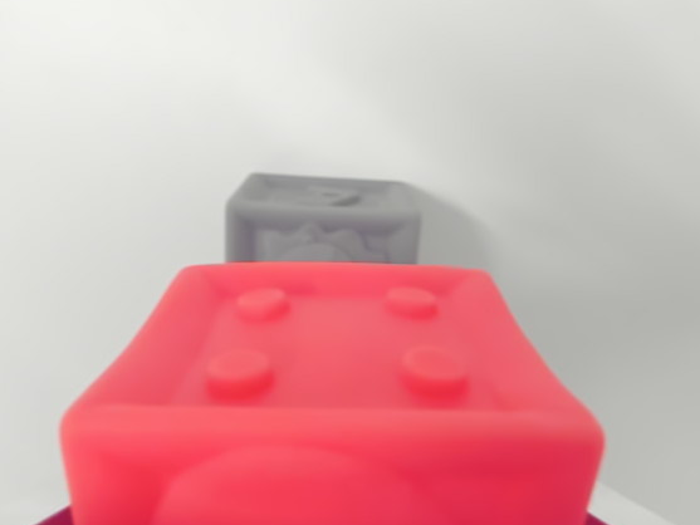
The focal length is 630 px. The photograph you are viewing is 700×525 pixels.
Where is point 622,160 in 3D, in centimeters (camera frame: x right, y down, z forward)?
(9.4, -3.5, 22.3)

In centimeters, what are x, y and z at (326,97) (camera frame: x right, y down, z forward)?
(-0.8, -5.6, 21.6)

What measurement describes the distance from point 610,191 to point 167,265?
0.160 m

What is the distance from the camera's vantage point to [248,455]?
0.213ft

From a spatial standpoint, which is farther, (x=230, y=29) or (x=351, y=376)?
(x=230, y=29)

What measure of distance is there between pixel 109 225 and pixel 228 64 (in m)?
0.071

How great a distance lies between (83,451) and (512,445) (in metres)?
0.044

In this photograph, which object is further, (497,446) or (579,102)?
(579,102)

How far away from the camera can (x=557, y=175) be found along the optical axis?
0.735ft

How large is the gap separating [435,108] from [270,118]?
0.185 feet

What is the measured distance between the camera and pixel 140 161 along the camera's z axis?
221mm

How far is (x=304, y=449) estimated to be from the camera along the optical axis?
0.212 ft

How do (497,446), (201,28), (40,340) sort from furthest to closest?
(40,340) > (201,28) > (497,446)

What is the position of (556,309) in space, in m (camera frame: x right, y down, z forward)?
(0.076, 0.018, 0.238)

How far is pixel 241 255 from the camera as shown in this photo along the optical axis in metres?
0.178

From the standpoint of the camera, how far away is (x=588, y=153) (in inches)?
8.75

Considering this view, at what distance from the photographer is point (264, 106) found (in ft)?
0.710

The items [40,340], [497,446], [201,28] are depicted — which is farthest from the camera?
[40,340]

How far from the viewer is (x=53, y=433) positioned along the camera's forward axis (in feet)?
0.820

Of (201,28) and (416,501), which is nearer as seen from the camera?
(416,501)

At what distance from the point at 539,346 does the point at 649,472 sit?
73 millimetres

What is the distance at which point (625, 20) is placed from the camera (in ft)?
0.690

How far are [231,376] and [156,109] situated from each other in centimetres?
16.9
